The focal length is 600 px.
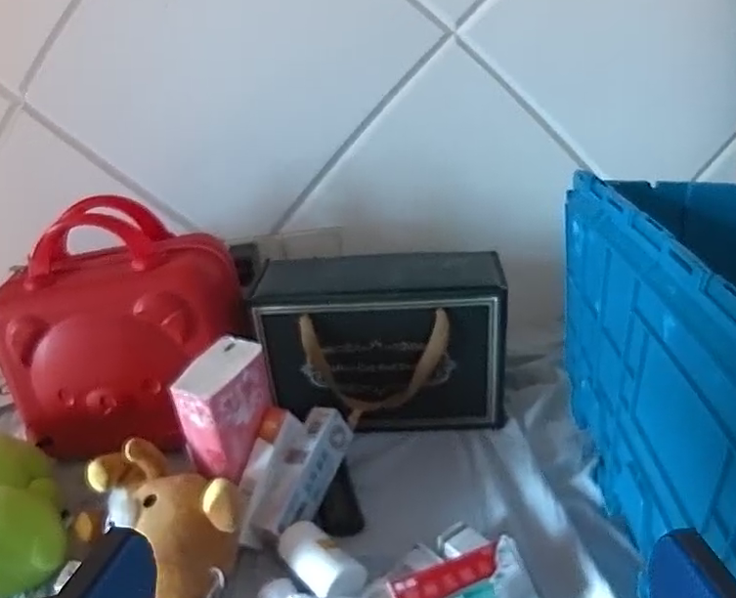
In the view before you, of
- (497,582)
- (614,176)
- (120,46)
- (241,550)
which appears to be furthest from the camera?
(614,176)

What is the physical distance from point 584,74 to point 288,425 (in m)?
0.60

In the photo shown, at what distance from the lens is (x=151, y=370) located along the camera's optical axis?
23.75 inches

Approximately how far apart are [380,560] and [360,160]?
0.51 meters

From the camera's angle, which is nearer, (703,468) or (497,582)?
(703,468)

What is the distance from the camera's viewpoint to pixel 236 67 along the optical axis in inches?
28.66

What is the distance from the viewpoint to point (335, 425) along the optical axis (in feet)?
1.93

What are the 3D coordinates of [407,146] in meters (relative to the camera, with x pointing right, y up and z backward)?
(0.050, 0.204, -0.786)

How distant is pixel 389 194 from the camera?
813 millimetres

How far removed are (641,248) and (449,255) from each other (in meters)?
0.32

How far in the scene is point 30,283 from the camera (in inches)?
23.15

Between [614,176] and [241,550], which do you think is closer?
[241,550]

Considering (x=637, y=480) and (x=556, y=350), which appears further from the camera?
(x=556, y=350)

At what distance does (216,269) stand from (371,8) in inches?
15.11

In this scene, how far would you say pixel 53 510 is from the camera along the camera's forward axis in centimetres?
51.5

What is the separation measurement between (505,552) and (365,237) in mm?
495

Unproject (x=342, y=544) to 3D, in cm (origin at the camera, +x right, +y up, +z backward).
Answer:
(-2.6, -23.1, -53.9)

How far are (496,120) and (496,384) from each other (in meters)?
0.36

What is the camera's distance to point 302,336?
0.63 meters

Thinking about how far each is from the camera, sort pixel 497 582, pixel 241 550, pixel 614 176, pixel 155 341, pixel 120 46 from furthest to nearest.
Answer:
pixel 614 176 > pixel 120 46 > pixel 155 341 > pixel 241 550 > pixel 497 582

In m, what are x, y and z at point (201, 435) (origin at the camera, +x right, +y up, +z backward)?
(-0.151, -0.121, -0.524)

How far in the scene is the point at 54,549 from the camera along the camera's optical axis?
0.48 meters

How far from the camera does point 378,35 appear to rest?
28.47 inches
